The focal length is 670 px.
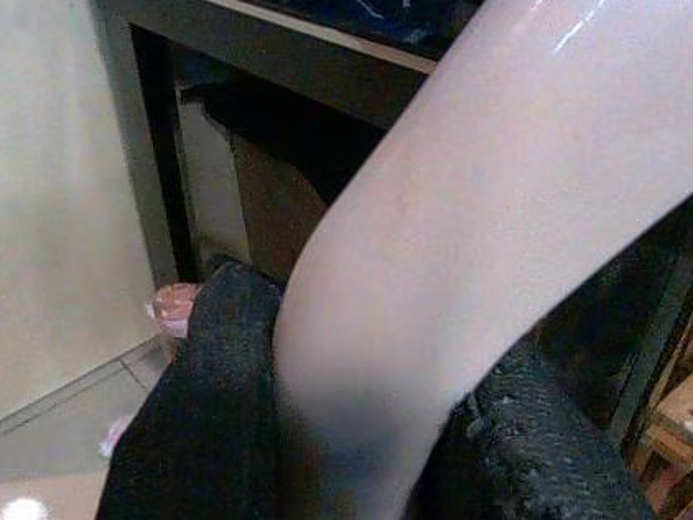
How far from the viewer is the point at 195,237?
3.059 ft

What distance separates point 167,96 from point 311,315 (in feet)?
2.617

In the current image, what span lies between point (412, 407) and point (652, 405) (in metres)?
0.498

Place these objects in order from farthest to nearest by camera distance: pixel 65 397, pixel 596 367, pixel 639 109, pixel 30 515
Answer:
pixel 65 397 > pixel 30 515 > pixel 596 367 > pixel 639 109

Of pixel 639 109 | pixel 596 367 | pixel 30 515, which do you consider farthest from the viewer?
pixel 30 515

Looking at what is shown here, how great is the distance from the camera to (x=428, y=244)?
6.3cm

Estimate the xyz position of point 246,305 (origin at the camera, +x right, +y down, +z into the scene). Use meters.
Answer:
(-0.012, 0.005, 0.076)

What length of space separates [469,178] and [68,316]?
1040mm

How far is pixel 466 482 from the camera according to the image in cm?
6.4

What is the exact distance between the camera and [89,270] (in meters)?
0.982

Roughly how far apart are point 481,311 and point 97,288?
3.377 feet

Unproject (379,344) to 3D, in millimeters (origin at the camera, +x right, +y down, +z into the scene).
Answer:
(3, 8, 65)

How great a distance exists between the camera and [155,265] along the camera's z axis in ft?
3.414

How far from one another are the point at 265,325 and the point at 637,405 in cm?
46.2

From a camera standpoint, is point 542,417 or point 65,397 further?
point 65,397

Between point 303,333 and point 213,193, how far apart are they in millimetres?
873

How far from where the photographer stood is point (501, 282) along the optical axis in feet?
0.204

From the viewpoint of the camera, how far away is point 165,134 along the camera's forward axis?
32.97 inches

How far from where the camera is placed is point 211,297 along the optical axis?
7.8 centimetres

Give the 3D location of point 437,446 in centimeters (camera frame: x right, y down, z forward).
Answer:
(0.9, 1.9, 6.9)

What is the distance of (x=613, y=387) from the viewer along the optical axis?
18.75 inches

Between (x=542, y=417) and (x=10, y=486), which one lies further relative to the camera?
(x=10, y=486)
